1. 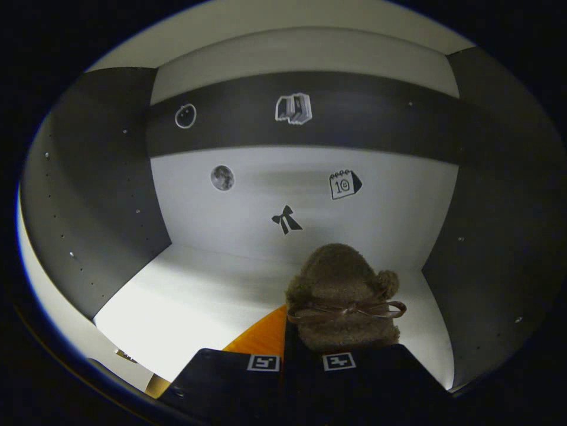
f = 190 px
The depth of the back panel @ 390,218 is 22.9 centimeters.
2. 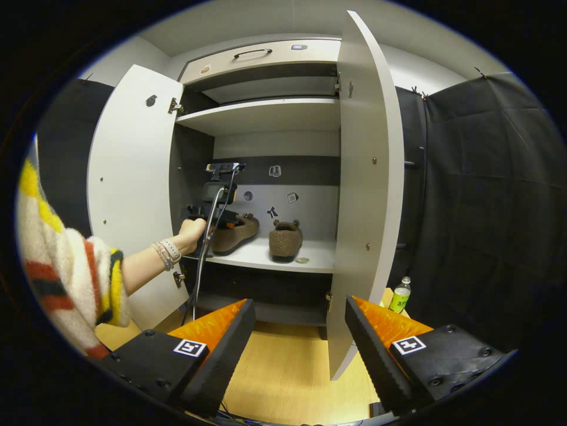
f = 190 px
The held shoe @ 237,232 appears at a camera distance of 52.4 centimeters.
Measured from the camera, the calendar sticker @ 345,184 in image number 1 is 22.5 centimeters away.
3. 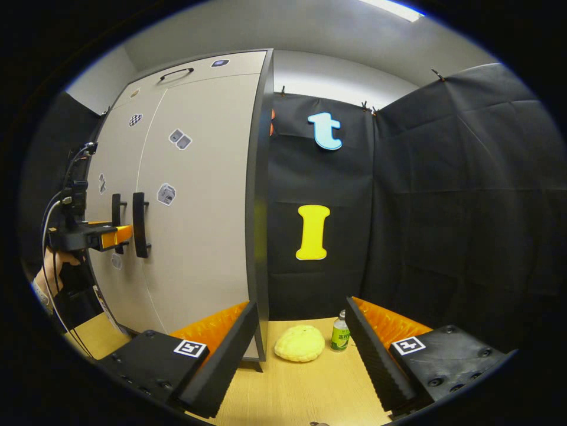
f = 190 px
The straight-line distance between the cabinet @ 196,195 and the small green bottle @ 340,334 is 62.3 centimeters.
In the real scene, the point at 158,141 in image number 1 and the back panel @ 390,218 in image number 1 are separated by 39.4 centimeters, point to point.
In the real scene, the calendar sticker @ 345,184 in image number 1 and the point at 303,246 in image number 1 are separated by 12.2 centimeters, point to point.
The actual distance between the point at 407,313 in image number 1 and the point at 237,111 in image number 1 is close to 37.7 centimeters.
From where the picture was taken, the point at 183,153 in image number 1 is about 25.3 centimeters away.
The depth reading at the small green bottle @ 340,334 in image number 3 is 48.2 centimeters.
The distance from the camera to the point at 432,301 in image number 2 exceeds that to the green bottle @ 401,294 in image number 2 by 19.0 centimeters.
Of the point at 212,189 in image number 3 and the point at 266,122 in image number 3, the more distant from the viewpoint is the point at 266,122 in image number 3.
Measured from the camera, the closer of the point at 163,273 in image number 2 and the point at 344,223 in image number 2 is the point at 344,223 in image number 2.
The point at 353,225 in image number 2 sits 25.1 centimeters from the camera.
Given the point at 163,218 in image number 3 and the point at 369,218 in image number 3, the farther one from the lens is the point at 369,218 in image number 3.
